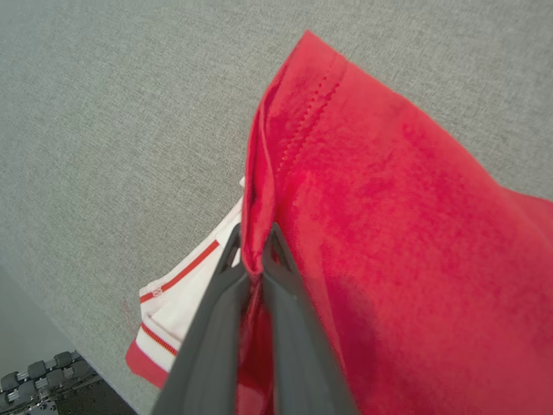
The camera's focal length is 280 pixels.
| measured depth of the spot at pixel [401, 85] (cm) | 15.8 |
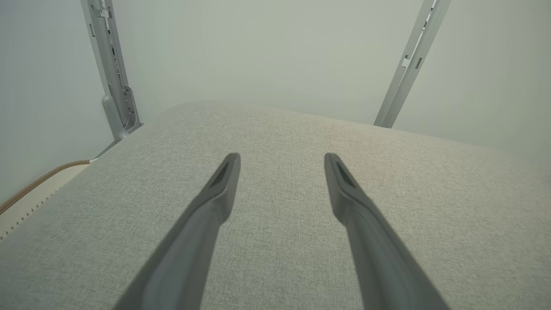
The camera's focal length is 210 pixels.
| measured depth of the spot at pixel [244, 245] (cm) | 20.7 |
